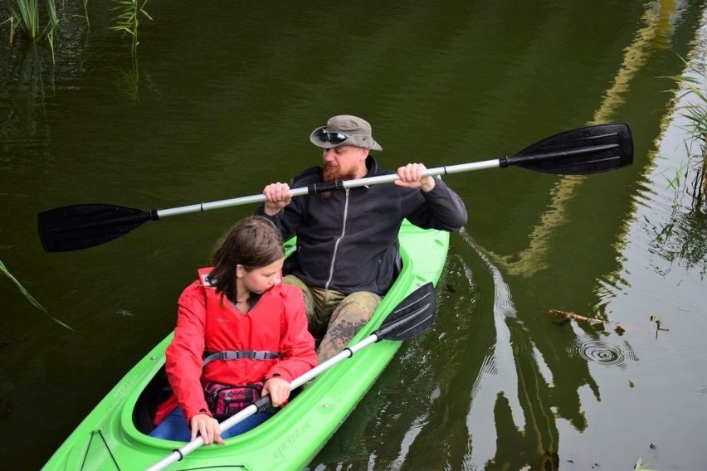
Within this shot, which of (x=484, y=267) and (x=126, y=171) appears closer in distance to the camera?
(x=484, y=267)

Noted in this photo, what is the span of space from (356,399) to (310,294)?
695 mm

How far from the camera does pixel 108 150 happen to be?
23.9 feet

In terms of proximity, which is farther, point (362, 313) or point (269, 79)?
point (269, 79)

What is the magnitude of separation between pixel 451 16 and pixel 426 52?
2.01m

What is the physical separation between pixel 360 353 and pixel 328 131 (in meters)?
1.13

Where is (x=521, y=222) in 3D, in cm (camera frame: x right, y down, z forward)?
(129, -10, 652)

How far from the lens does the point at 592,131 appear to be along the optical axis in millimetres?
4754

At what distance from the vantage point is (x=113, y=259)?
18.3ft

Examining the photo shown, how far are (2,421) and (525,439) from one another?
8.34 feet

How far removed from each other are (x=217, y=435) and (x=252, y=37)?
7976mm

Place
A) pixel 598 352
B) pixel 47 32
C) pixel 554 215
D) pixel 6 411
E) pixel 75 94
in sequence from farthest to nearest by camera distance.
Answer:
1. pixel 47 32
2. pixel 75 94
3. pixel 554 215
4. pixel 598 352
5. pixel 6 411

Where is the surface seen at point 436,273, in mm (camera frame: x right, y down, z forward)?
(495, 224, 5031)

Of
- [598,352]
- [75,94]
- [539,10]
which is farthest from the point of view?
[539,10]

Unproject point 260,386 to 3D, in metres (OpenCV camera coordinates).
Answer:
(-0.39, 0.63, 3.55)

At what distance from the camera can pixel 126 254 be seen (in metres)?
5.66

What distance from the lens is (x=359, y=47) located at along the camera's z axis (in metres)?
10.5

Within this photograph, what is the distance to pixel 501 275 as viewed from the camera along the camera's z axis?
5730 mm

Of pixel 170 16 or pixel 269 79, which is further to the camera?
pixel 170 16

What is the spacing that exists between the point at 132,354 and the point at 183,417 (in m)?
1.27

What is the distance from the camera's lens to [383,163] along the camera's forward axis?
738 centimetres

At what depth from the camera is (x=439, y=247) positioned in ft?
17.5

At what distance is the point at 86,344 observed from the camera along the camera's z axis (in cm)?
470
